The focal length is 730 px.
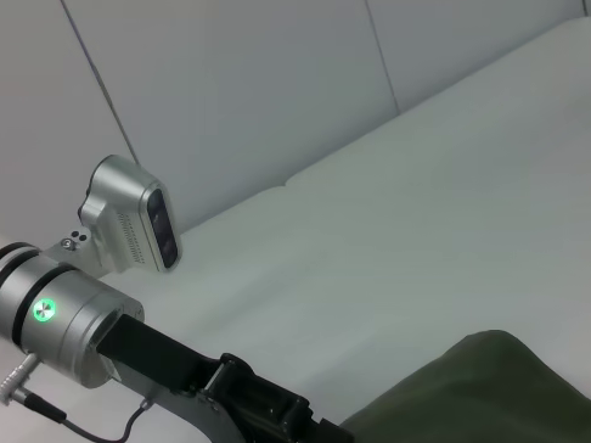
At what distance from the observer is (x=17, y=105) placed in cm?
83.5

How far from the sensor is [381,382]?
0.494 metres

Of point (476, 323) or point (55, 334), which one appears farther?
point (476, 323)

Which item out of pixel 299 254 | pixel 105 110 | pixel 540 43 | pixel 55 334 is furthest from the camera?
pixel 540 43

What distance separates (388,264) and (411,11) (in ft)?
1.757

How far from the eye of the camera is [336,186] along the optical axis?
2.934 ft

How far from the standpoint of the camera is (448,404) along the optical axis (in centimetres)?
41.6

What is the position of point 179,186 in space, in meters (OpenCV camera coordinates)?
(-0.149, -0.044, 0.946)

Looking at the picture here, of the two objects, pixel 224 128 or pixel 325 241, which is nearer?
pixel 325 241

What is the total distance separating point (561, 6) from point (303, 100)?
1.583 feet

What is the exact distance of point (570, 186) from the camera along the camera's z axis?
0.664 meters

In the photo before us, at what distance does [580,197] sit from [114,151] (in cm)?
53.6

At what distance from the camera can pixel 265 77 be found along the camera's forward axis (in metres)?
0.972

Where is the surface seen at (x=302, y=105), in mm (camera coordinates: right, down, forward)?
(9, -159, 1008)

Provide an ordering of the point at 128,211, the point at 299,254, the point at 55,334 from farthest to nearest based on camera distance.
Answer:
the point at 299,254 → the point at 128,211 → the point at 55,334

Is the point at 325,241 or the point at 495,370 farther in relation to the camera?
the point at 325,241

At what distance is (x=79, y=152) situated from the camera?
87.8cm

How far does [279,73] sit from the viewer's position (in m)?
0.981

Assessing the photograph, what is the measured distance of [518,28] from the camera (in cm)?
116.3

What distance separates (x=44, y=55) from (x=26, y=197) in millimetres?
163

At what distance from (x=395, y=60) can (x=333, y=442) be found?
2.536ft

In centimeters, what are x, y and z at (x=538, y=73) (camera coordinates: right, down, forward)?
(33.1, -20.2, 101.2)

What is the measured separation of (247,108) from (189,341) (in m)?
0.399
